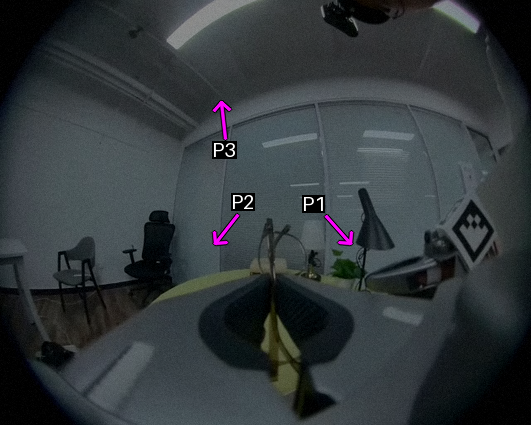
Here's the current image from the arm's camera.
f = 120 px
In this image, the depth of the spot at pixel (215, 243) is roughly 1.37 m.
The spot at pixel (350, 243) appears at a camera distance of 0.86 m.
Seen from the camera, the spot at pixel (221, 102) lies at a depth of 1.73 m.
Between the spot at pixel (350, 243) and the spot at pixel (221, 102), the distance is 2.78 m.
